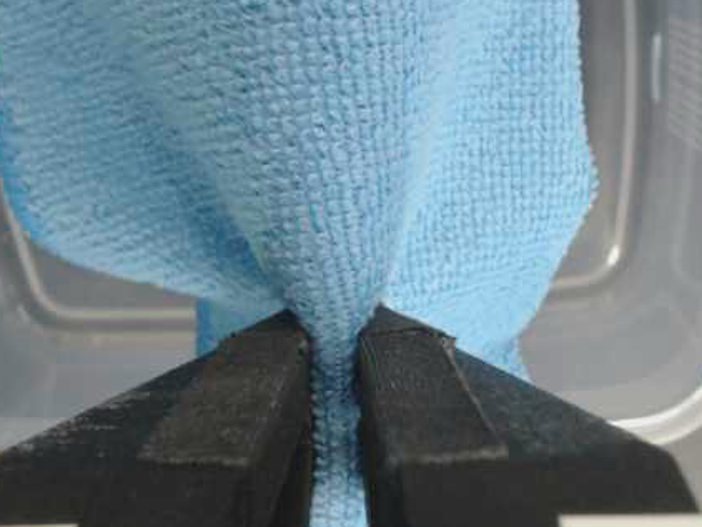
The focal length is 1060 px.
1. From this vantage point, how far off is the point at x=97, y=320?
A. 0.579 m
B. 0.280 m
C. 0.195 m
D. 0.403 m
B.
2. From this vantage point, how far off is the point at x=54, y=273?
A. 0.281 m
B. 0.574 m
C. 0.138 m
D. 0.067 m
A.
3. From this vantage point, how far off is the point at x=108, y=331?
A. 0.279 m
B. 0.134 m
A.
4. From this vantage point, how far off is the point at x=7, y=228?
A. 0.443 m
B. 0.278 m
B.
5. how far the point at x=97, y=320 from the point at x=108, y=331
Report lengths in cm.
0.4 cm
